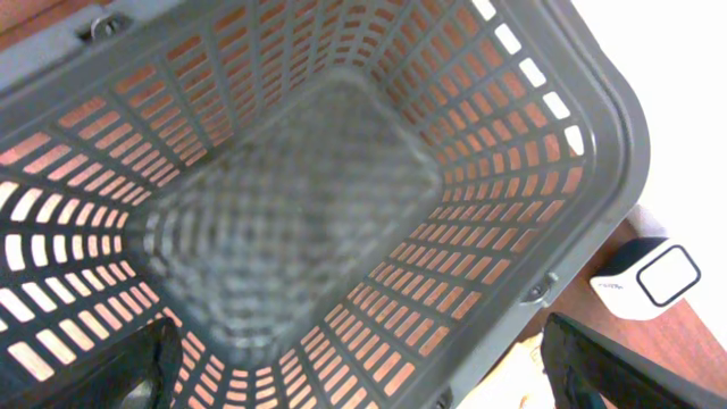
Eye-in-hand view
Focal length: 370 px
<question>The grey basket at column 329, row 177: left or right of the hand? Answer in a sentence.</question>
<answer>With the gripper as reference, the grey basket at column 329, row 177 sits to the left.</answer>
<question>How far does the hand need to go straight ahead to be even with the grey basket at column 329, row 177? Answer in a sentence.</question>
<answer>The approach depth from the fingertips to the grey basket at column 329, row 177 is about 366 mm.</answer>
